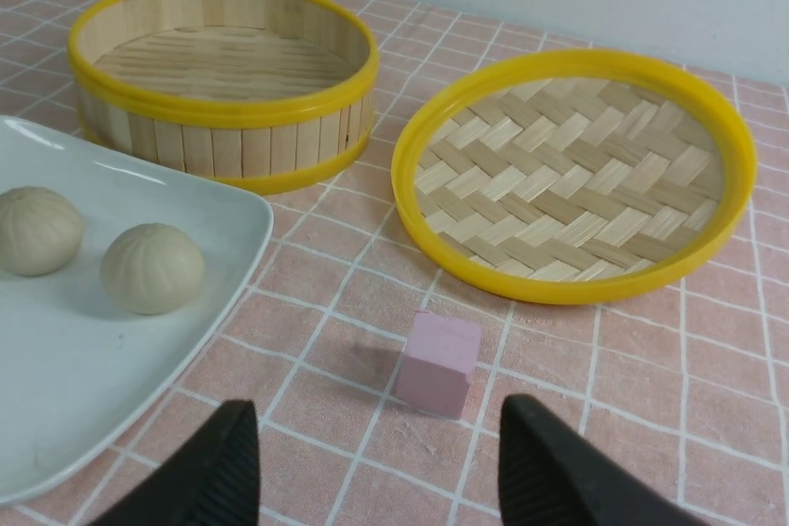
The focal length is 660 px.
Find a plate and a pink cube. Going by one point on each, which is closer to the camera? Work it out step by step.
Plate: at (575, 158), depth: about 46.8 cm
Pink cube: at (442, 345), depth: about 31.8 cm
Depths: 31.8 < 46.8
Closer: pink cube
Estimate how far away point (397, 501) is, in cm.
29.3
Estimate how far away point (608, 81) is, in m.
0.490
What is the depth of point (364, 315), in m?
0.378
